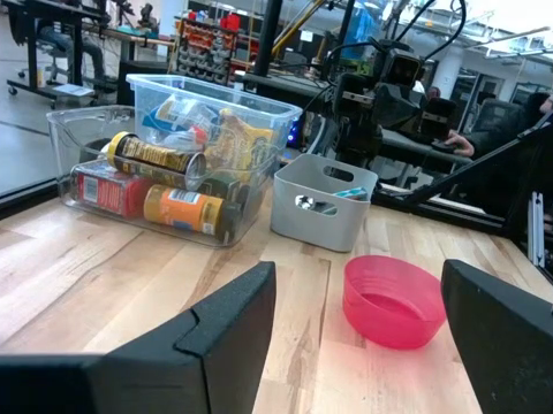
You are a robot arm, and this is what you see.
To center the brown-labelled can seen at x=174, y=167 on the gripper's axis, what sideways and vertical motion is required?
19.4 cm to the left, then 4.8 cm down

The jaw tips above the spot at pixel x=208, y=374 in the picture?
yes

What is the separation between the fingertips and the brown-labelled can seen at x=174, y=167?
39.4 cm

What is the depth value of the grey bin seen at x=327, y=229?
52.1 cm

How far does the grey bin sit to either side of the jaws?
1.1 cm to the left

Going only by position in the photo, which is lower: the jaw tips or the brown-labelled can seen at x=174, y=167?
the jaw tips

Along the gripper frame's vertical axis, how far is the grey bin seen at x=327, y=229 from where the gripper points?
14.7 cm down

